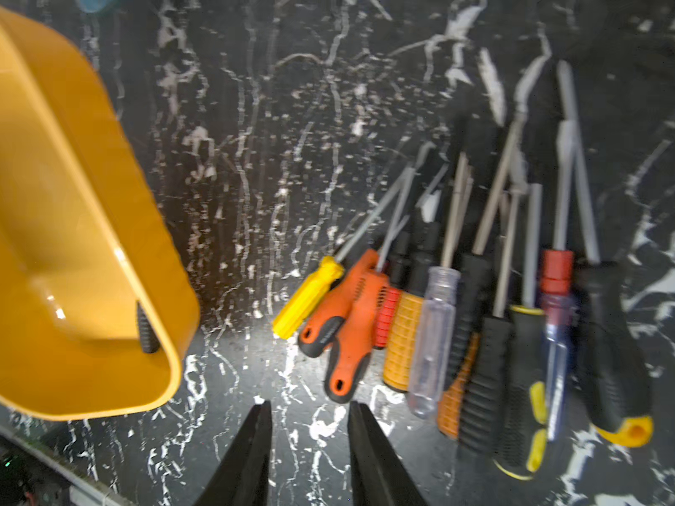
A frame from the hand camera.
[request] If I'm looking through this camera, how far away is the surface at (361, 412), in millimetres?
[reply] 92 millimetres
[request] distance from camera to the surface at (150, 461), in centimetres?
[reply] 29.2 centimetres
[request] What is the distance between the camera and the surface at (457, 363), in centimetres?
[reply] 16.4 centimetres
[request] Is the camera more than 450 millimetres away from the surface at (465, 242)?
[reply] no
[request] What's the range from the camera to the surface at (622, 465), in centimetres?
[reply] 17.9 centimetres
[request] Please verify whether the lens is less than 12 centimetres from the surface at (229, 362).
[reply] no
